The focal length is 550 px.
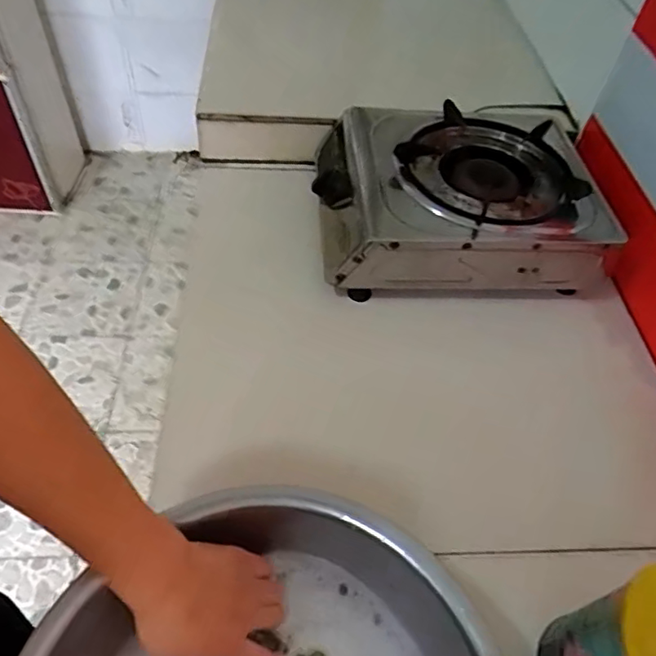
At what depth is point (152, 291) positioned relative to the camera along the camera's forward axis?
172.9 cm

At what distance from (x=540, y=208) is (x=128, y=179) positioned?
186.1cm

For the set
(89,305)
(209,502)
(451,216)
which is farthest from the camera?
(89,305)

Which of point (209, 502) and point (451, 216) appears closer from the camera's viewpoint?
point (209, 502)

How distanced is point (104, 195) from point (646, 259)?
179.5 centimetres

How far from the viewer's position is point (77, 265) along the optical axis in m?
1.813

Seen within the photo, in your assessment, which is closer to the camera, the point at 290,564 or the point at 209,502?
the point at 209,502

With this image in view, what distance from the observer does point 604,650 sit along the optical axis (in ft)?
1.290

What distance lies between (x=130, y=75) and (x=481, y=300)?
1.814 meters

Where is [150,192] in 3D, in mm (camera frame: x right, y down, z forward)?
(-688, -524, 2152)

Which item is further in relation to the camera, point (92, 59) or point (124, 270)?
point (92, 59)

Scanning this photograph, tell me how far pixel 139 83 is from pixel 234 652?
2.086 meters

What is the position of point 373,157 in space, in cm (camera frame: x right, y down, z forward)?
(6.6, -24.7, 80.5)

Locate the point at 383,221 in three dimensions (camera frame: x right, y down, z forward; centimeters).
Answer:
(6.8, -13.1, 68.4)

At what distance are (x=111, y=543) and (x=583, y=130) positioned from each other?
90.2 cm

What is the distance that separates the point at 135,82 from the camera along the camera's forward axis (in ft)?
6.699

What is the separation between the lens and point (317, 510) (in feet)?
1.436

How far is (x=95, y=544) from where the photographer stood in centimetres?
33.7

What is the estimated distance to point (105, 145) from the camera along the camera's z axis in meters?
2.168

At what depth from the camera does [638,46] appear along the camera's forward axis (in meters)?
0.810

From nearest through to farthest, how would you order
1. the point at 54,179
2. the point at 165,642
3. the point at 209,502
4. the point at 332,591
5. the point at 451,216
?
the point at 165,642
the point at 209,502
the point at 332,591
the point at 451,216
the point at 54,179

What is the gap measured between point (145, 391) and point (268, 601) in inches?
45.23

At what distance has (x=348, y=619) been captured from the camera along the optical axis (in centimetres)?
46.8
